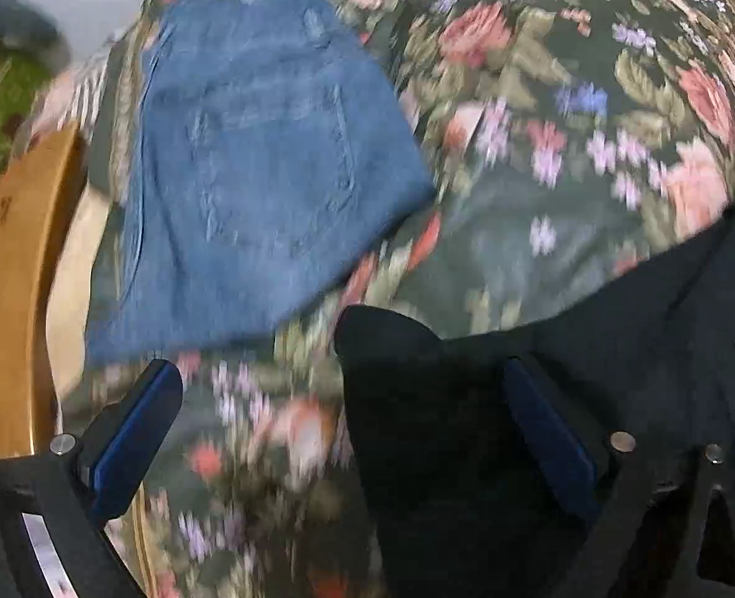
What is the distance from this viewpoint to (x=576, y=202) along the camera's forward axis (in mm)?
118

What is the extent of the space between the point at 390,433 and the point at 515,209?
0.09 meters

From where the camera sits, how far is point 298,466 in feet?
0.47

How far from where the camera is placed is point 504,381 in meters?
0.11

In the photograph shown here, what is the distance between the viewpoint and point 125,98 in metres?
0.29

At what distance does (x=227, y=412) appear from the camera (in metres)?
0.20

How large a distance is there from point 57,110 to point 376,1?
599mm

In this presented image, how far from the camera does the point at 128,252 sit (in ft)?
0.77

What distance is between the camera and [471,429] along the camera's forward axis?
0.352 ft

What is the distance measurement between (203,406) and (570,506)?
0.19 m

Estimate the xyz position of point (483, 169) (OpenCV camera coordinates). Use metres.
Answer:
(0.044, -0.047, 0.132)

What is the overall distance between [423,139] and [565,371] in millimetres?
134

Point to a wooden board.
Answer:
(2, 289)

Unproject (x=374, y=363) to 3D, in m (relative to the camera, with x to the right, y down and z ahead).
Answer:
(0.002, 0.021, 0.125)

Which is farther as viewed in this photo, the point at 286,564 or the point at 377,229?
the point at 377,229

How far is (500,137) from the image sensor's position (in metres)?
0.13

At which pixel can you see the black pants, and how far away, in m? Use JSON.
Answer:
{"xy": [618, 350], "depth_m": 0.099}

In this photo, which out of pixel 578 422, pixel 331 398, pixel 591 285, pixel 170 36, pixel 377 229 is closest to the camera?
pixel 578 422

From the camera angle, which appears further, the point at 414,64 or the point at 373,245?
the point at 414,64
